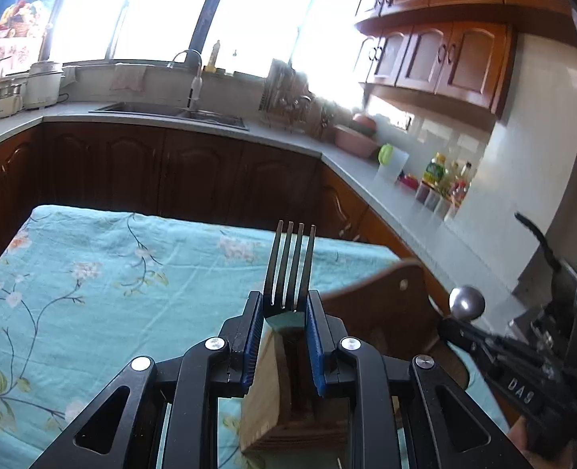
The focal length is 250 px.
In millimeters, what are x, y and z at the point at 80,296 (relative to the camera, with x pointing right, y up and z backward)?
(-249, -75, -211)

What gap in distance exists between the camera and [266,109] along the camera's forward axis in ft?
4.18

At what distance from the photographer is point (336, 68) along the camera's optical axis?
4.981 feet

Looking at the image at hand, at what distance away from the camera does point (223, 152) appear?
1.02 meters

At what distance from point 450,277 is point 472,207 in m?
0.42

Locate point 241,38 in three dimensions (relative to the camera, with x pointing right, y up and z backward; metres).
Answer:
(-0.304, 1.329, -1.259)

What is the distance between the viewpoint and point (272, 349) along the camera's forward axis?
123 millimetres

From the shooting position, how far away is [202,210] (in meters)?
1.15

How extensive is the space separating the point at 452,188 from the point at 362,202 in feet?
1.65

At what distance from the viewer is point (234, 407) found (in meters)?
0.19

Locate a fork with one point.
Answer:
(284,302)

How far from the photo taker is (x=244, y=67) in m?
1.37

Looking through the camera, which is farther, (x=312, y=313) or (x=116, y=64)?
(x=116, y=64)

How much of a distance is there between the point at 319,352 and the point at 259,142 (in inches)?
41.76

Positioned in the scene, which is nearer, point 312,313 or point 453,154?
point 312,313

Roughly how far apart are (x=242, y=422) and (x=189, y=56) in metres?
1.67

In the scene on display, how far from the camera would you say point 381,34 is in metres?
1.08
